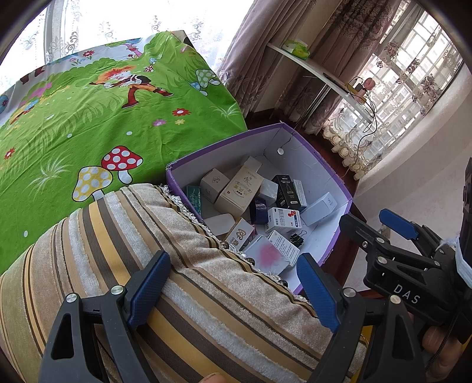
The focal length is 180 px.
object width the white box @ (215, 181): 41 millimeters.
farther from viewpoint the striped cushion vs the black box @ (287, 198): The black box.
